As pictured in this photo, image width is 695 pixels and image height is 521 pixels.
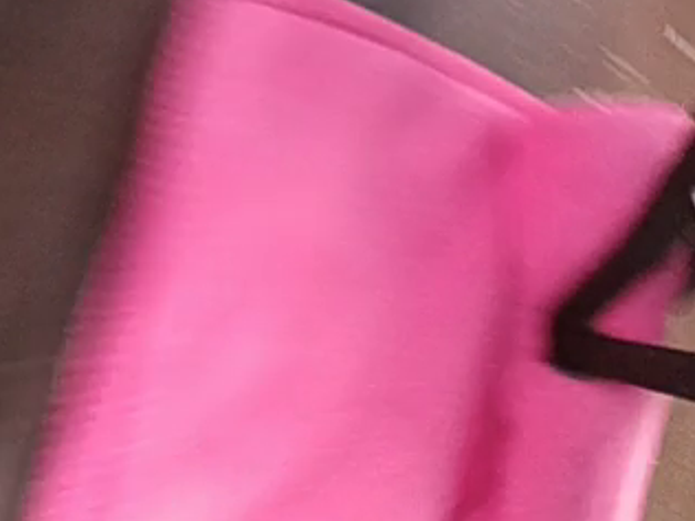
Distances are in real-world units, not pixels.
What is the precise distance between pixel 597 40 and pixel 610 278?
9.9 centimetres

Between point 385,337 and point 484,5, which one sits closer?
point 385,337

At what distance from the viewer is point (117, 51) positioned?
160mm

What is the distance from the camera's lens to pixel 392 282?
0.602 feet

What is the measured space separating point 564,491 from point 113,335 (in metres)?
0.112

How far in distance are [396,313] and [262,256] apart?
0.038m

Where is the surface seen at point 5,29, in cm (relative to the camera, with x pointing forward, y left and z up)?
(14.8, 7.6, 5.1)

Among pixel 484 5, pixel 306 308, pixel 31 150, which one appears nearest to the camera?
pixel 31 150

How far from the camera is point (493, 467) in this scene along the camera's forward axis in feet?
0.597

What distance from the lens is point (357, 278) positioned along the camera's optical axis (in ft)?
0.588

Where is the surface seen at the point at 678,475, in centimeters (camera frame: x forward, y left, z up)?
(24.9, -12.3, -8.0)

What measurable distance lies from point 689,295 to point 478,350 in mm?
57

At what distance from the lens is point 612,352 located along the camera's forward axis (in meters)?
0.164

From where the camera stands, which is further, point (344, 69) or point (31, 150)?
point (344, 69)

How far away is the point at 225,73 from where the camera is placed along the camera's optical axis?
0.163 m

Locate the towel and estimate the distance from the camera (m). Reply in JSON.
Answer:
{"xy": [352, 350], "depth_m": 0.178}

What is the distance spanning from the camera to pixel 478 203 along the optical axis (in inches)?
7.67

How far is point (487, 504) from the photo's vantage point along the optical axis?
0.589ft
